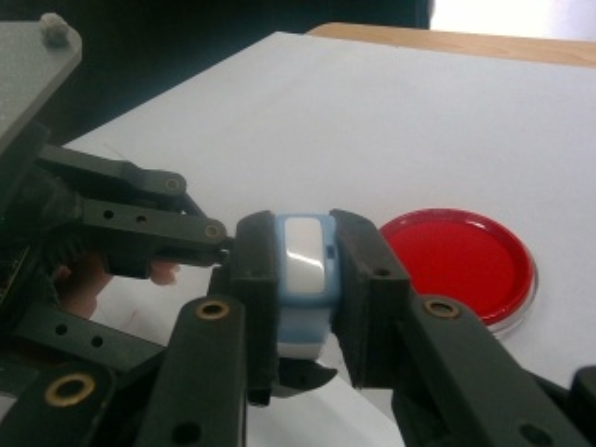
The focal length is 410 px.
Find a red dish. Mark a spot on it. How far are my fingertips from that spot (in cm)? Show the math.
Where the fingertips would meet: at (297, 246), depth ≈ 11.2 cm
Red dish: at (455, 259), depth ≈ 20.0 cm
Ahead = object depth - fingertip depth = 20.0 - 11.2 = 8.8 cm
Right of the fingertips ≈ 8.5 cm
Down from the fingertips ≈ 1.2 cm
Straight-line distance = √(ahead² + right² + down²) = √(8.8² + 8.5² + 1.2²) = 12.3 cm
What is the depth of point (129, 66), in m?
1.118
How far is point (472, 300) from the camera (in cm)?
18.1
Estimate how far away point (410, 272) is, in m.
0.201
